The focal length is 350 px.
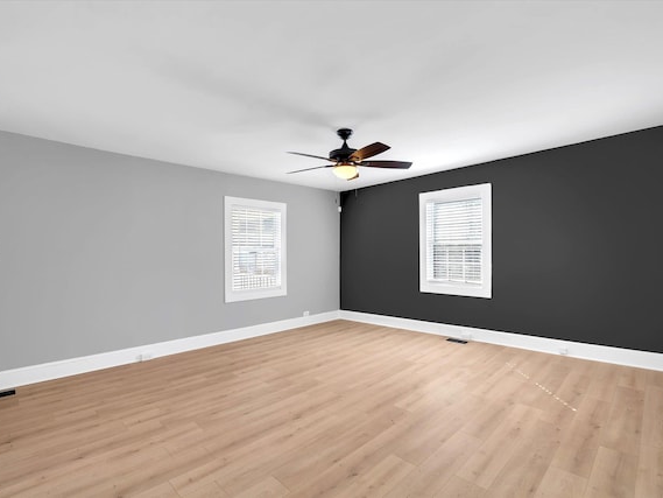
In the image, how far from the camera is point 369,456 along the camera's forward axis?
2313mm

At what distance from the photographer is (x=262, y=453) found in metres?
2.38

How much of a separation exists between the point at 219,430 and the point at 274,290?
342 cm

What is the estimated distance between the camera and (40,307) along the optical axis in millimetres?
3848

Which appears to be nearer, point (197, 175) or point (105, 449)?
point (105, 449)

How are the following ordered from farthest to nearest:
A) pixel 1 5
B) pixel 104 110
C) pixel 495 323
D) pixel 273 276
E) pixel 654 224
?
pixel 273 276 → pixel 495 323 → pixel 654 224 → pixel 104 110 → pixel 1 5

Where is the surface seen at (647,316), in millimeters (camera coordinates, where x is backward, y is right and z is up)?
(-3791, 3425, -732)

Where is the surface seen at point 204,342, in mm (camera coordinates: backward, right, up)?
(-5131, -1823, -1340)

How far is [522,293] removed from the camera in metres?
4.73

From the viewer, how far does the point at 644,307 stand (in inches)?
150

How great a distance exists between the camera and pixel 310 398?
3263mm

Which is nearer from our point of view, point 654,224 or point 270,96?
point 270,96

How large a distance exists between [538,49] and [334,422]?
117 inches

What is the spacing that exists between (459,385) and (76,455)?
3174 mm

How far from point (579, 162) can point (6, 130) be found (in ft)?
20.7

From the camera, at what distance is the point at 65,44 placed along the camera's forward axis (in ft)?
7.12

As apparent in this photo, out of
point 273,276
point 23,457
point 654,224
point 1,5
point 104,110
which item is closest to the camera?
point 1,5

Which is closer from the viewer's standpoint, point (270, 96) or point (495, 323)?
point (270, 96)

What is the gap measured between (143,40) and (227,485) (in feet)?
8.70

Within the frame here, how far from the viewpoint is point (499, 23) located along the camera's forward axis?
1.97 m

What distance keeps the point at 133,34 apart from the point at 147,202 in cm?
295

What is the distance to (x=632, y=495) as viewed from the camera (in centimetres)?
191

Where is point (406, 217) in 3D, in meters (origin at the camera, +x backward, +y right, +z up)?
(-6.09, 1.29, 0.54)
